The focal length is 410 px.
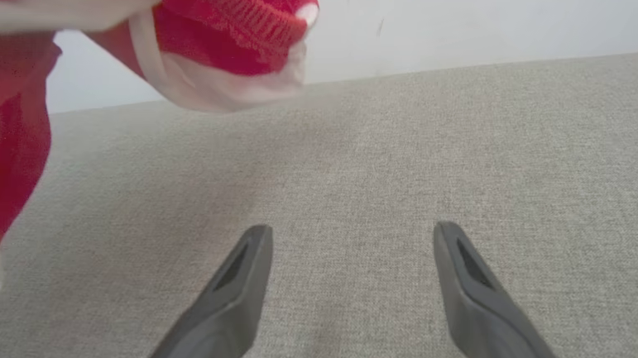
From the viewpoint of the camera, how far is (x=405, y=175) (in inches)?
8.13

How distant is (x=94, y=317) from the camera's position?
6.65 inches

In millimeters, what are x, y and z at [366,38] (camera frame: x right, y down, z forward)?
(58, -169, 509)

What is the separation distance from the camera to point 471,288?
0.270ft

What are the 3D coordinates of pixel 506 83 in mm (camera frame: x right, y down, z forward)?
(129, -66, 276)

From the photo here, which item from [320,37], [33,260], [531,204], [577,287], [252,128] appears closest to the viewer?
[577,287]

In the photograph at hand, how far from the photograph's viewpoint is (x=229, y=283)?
0.089 m

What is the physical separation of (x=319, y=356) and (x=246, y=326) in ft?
0.192

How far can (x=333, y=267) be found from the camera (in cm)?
16.5

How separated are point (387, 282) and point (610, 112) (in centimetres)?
17.5

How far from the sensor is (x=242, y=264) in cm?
9.5

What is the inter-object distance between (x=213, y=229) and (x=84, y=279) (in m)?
0.058

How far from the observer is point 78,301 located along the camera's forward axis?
0.582ft

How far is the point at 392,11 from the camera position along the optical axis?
484 mm

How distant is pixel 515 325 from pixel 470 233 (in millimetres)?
97

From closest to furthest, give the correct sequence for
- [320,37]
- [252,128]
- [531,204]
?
[531,204]
[252,128]
[320,37]

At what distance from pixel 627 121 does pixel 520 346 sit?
204 mm

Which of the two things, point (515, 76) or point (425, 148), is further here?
point (515, 76)

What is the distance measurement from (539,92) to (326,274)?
0.194 m

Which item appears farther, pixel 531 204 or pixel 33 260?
pixel 33 260

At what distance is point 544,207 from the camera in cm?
16.8

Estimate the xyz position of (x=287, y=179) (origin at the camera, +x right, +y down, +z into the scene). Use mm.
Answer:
(-16, 0, 221)

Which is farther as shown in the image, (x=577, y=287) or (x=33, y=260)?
(x=33, y=260)
